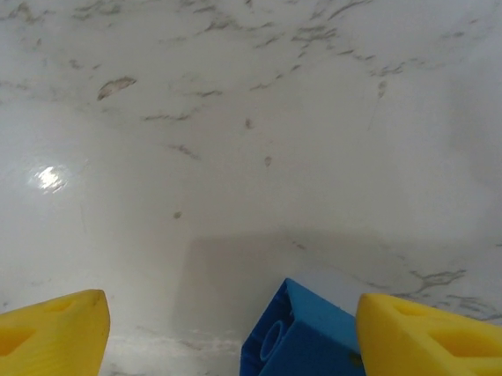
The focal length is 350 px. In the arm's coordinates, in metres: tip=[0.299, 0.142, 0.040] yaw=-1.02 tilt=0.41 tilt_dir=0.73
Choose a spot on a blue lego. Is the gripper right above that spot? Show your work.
Blue lego: at (301, 341)
Where the gripper would land: (239, 275)
Gap right in the picture ≈ 0.019 m
Gap up in the picture ≈ -0.009 m
Picture right, in the arm's axes = (cos(yaw), sin(yaw)) = (cos(-1.02), sin(-1.02)) = (0.523, -0.852)
Picture up, in the arm's axes = (-sin(yaw), cos(yaw)) = (0.852, 0.523)
Move = gap right × picture right + gap up × picture up = 0.019 × (0.523, -0.852) + (-0.009) × (0.852, 0.523) = (0.002, -0.021) m
Target = tip + move = (0.299, 0.142) + (0.002, -0.021) = (0.301, 0.121) m
Length of the move = √(0.002² + (-0.021)²) = 0.021 m
Lined up (within 0.02 m)? 0.021 ≥ 0.02, so no
